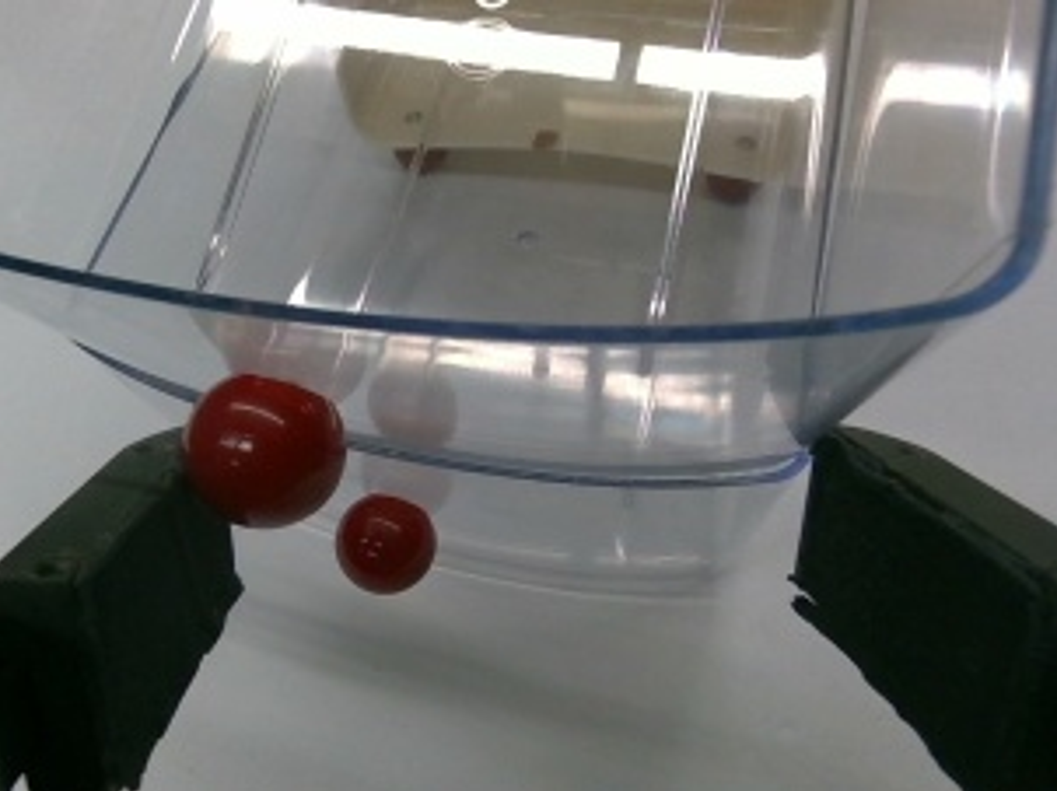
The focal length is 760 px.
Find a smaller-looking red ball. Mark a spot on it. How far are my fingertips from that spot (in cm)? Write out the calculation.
Where the fingertips would meet: pixel (514, 463), depth ≈ 11.2 cm
Smaller-looking red ball: pixel (390, 540), depth ≈ 12.8 cm
Ahead = object depth - fingertip depth = 12.8 - 11.2 = 1.6 cm
Right of the fingertips ≈ -1.9 cm
Down from the fingertips ≈ 1.4 cm
Distance = √(ahead² + right² + down²) = √(1.6² + (-1.9)² + 1.4²) = 2.9 cm
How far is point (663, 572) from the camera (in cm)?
15.8
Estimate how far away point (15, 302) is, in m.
0.227
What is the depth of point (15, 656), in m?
0.064
